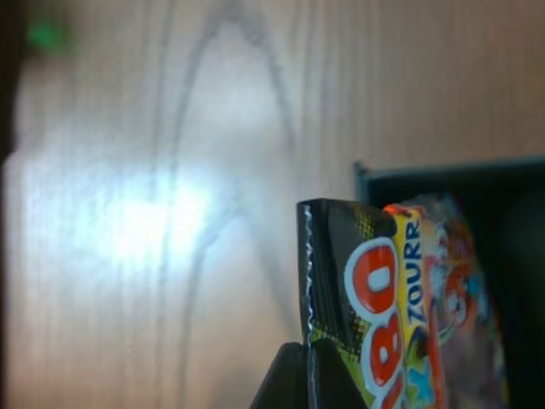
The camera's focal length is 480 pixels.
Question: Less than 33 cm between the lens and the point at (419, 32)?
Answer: yes

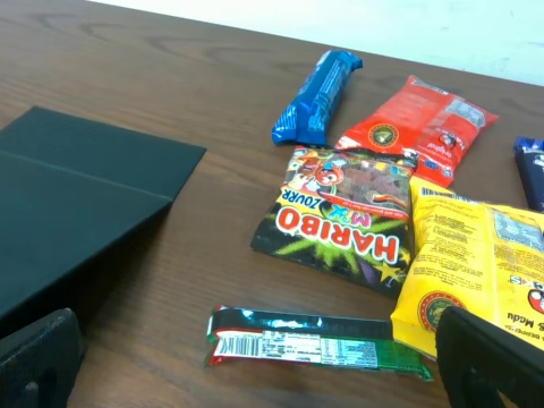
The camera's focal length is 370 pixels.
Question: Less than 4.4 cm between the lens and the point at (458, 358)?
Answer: no

